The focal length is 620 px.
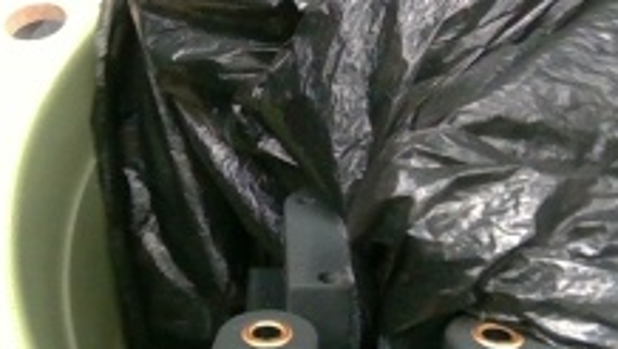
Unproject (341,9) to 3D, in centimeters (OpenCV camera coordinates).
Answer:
(0.7, -3.4, 12.9)

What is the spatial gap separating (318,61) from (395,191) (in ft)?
0.135

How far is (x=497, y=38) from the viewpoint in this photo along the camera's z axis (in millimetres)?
118

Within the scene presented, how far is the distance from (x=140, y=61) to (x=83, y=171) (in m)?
0.034

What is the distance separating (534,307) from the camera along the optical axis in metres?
0.079

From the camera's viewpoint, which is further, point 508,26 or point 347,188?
point 508,26

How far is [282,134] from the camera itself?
0.399 ft

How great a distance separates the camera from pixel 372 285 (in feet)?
0.294

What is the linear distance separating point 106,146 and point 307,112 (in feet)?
0.229

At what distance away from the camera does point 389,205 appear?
8.8 cm

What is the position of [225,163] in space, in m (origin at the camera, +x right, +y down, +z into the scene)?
(-0.018, -0.002, 0.133)

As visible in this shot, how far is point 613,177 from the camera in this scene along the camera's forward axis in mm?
91

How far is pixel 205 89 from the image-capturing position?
14.7cm

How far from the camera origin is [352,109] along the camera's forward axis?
11.0 cm

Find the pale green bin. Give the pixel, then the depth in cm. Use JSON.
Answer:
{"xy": [35, 279], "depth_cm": 13.3}

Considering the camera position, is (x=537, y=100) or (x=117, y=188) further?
(x=117, y=188)
